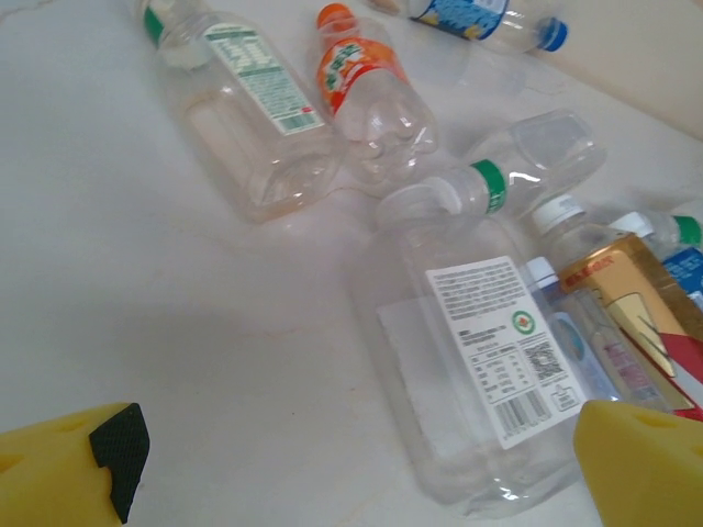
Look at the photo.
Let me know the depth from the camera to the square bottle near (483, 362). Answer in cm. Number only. 19.5
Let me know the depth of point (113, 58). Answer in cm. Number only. 25.9
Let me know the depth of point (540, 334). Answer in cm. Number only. 21.4
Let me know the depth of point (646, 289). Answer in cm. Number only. 25.2
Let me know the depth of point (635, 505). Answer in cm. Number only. 7.5
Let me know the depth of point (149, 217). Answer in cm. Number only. 21.9
